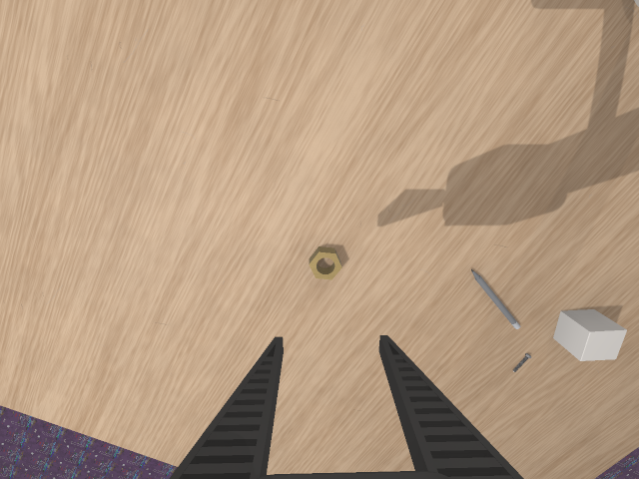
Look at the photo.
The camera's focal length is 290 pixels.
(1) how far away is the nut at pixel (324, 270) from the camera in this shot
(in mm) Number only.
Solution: 327
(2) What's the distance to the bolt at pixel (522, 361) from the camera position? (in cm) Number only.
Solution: 38.1
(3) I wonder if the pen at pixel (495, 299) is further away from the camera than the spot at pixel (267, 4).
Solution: yes
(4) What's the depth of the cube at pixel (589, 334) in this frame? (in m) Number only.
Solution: 0.321
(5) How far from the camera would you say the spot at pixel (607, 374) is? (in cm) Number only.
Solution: 39.6
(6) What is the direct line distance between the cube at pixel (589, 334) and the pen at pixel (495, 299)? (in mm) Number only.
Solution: 100
